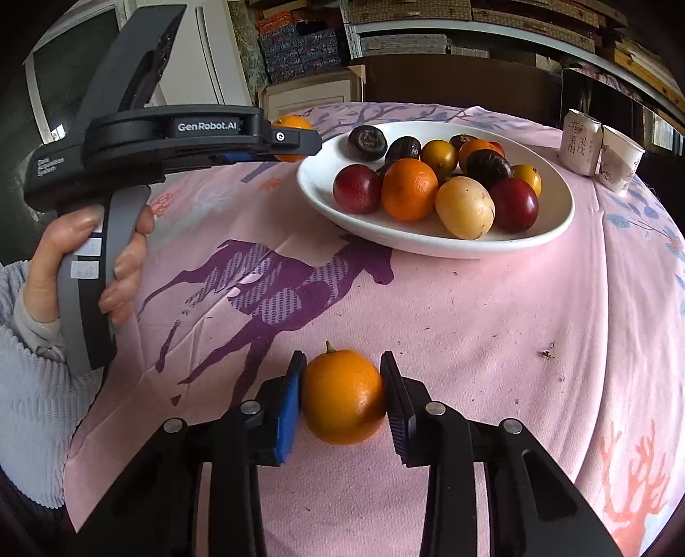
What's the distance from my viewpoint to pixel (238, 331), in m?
0.163
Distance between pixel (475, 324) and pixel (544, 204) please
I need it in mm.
145
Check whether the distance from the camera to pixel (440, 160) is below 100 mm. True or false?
false
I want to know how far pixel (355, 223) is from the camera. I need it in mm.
148
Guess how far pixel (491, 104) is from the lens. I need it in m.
0.739
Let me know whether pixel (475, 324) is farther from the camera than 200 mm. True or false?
false
